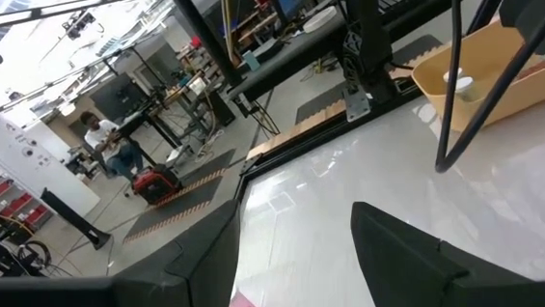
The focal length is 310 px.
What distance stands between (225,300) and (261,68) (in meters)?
0.975

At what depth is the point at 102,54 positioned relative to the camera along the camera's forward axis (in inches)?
180.46

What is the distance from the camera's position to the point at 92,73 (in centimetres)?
463.6

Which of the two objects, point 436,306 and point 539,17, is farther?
point 539,17

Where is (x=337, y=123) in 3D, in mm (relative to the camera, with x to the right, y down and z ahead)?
(146, -69, 712)

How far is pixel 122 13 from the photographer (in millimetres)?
4515

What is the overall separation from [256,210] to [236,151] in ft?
9.884

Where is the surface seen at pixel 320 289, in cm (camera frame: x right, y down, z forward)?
(6.1, 17.2, 39.3)

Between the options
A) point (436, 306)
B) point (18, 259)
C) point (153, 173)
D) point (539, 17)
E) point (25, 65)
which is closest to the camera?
point (436, 306)

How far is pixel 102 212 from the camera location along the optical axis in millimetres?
4854

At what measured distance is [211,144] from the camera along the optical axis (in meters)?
4.439

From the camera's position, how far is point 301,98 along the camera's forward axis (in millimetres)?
3475

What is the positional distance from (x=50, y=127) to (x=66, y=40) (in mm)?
1287

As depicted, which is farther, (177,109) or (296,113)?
(177,109)

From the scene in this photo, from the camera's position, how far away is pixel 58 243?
13.130 ft

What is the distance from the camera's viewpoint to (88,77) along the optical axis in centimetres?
462.9

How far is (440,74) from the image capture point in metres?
0.510

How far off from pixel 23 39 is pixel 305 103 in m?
3.873

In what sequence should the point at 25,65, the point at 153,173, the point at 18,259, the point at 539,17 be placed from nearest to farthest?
1. the point at 539,17
2. the point at 18,259
3. the point at 153,173
4. the point at 25,65

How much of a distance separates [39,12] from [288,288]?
13.538ft

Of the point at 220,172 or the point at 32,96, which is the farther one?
the point at 32,96

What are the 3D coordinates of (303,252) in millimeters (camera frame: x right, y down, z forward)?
(46, 148, 464)

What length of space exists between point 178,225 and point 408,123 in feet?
9.175
